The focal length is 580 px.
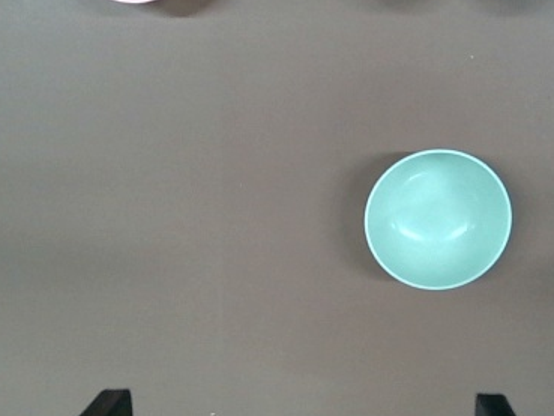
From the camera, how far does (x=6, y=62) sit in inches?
23.48

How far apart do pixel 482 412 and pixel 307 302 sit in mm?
488

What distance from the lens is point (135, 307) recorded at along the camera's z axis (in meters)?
0.65

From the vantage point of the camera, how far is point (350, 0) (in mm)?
532

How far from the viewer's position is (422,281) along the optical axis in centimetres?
54.6

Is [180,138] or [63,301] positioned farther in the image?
[63,301]

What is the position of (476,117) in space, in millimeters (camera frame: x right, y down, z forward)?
(194, -88, 544)

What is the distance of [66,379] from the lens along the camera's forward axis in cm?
68.6

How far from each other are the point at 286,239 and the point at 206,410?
0.739ft

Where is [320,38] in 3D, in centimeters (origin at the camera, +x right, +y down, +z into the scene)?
(4.2, -16.1, 54.6)

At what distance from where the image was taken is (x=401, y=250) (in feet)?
1.85

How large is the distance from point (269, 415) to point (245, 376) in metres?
0.06

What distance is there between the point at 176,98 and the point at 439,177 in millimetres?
269

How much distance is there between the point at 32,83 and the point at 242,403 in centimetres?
40.2

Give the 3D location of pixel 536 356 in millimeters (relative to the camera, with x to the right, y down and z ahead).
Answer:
(280, 161, 600)

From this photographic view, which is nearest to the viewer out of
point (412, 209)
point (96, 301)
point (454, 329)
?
point (412, 209)

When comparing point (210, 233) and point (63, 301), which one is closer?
point (210, 233)

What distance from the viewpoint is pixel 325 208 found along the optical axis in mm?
590

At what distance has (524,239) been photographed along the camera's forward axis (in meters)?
0.57

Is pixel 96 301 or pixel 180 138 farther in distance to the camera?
pixel 96 301

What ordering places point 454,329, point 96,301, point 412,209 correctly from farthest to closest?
point 96,301, point 454,329, point 412,209

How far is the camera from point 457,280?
0.54m

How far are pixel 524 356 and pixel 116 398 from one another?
0.56 m
